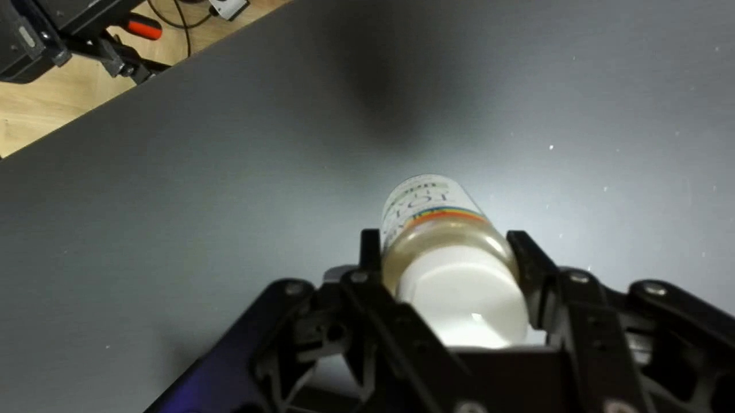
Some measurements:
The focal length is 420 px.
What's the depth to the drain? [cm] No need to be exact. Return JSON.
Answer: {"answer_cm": null}
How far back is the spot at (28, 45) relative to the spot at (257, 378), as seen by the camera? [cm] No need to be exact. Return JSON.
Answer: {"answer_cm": 29}
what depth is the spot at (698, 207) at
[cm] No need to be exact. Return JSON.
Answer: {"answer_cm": 37}
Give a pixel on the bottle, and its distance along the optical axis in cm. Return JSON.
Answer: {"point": [424, 201], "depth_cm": 19}
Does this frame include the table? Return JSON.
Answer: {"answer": true}
